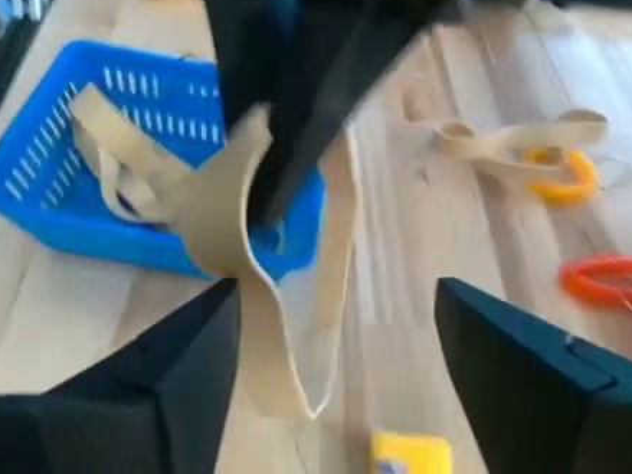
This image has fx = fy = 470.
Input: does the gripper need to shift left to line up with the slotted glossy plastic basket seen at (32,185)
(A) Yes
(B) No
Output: (A)
